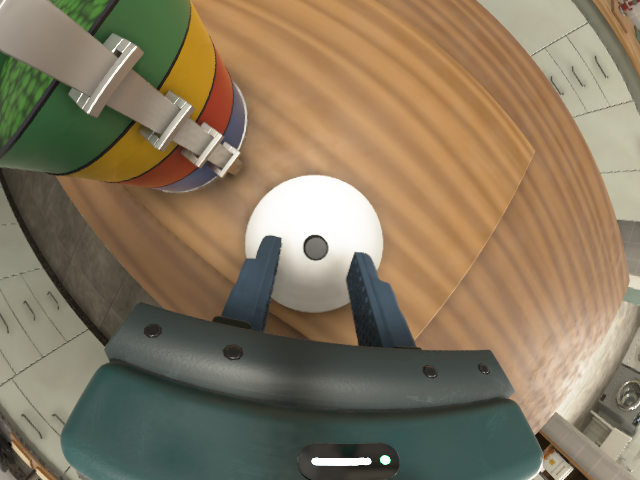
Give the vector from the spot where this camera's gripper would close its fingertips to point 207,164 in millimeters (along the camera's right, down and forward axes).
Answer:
(-84, -69, 33)

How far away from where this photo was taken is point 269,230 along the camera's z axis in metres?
0.233

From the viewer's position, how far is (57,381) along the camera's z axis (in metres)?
0.591

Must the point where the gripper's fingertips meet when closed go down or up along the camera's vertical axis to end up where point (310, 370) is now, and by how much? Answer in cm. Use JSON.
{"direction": "down", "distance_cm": 1.9}

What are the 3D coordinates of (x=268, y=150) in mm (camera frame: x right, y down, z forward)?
(-48, -84, 235)

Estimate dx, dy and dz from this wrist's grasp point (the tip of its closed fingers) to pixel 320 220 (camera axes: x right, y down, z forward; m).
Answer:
(0.003, -0.028, 0.083)

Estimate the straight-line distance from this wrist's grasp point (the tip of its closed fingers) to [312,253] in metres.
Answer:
0.071

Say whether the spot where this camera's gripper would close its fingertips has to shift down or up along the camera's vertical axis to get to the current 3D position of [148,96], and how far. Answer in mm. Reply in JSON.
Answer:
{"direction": "up", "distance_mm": 62}

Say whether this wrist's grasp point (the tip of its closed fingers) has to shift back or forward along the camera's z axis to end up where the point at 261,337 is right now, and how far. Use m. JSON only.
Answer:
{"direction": "back", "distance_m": 0.091}

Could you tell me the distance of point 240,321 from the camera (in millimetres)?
76

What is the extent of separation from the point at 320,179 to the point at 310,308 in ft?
0.394

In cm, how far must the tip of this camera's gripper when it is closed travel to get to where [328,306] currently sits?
10.7

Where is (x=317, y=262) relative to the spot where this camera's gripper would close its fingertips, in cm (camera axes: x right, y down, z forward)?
(0.0, 0.9, 8.7)

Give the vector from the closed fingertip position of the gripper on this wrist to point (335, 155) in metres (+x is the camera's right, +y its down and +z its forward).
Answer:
(0.017, -0.091, 0.088)

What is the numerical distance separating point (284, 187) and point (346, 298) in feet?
0.388

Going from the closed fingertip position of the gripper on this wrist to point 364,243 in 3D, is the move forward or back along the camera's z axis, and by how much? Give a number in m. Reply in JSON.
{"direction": "forward", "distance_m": 0.088}

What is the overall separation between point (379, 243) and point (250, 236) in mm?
119

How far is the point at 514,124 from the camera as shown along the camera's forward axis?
0.250 meters

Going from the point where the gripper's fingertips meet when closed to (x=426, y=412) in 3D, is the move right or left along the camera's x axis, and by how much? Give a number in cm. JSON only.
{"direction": "right", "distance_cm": 2.7}

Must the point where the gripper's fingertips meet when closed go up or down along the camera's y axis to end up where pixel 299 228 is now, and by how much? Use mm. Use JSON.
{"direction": "up", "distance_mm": 21}
